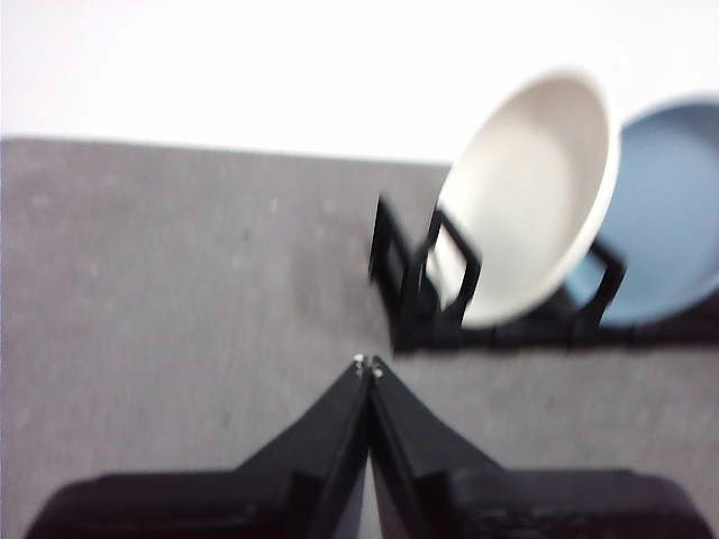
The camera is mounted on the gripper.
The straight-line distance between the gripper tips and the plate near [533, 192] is 324 mm.
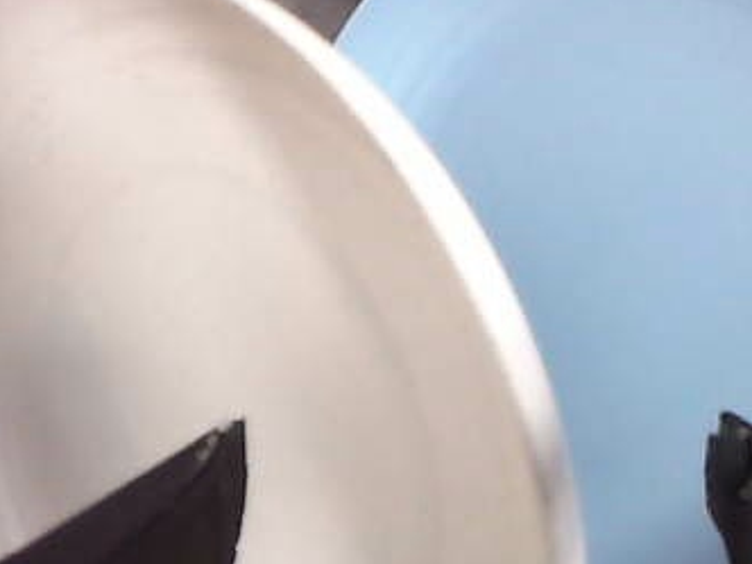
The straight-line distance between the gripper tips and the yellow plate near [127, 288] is 110 mm.
